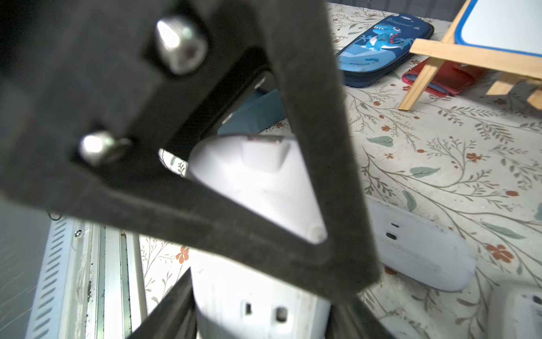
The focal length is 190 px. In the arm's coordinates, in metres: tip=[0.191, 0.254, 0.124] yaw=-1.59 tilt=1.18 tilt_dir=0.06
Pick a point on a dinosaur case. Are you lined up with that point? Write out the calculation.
Dinosaur case: at (377, 51)
Where the gripper would land if it went straight down: (286, 306)
Gap right in the picture ≈ 0.191 m
Gap up in the picture ≈ 0.339 m
Picture right, in the arm's axes = (cos(yaw), sin(yaw)) = (cos(-1.59), sin(-1.59)) = (-0.019, -1.000)
Picture up, in the arm's axes = (-sin(yaw), cos(yaw)) = (1.000, -0.019)
Move = gap right × picture right + gap up × picture up = 0.191 × (-0.019, -1.000) + 0.339 × (1.000, -0.019) = (0.335, -0.197) m
Target = tip + move = (0.191, 0.254) + (0.335, -0.197) = (0.526, 0.057) m
Distance to move = √(0.335² + (-0.197)²) = 0.389 m
Lined up (within 0.02 m)? 0.389 ≥ 0.02, so no
